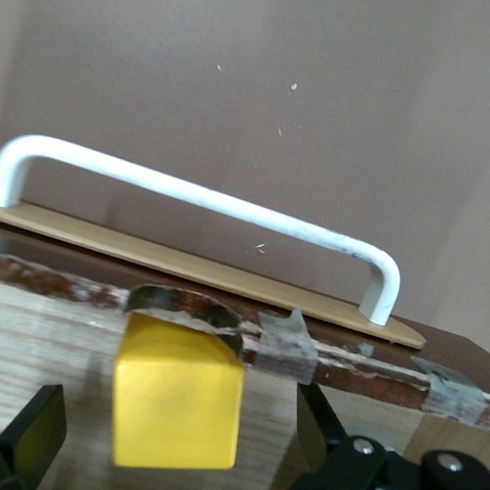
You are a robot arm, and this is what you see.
distance, fingertips to the yellow block at (178, 394) (centimeters) = 3.7
Aim at the handle at (196, 199) image vertical direction = up
lateral correction for the handle at (196, 199) (centimeters; positive means right) = 0.7
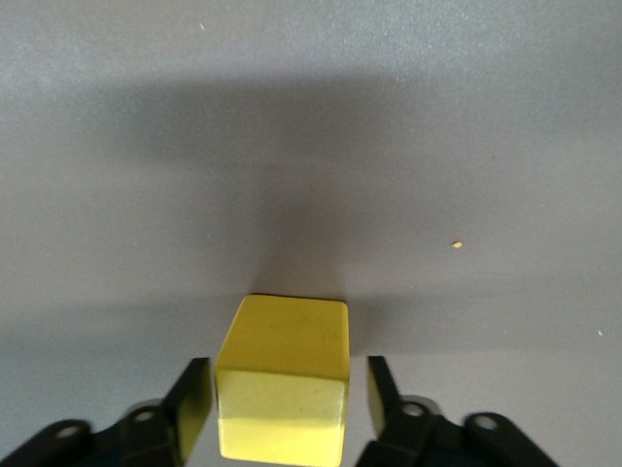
distance, fingertips to the block (centimeters) = 2.8
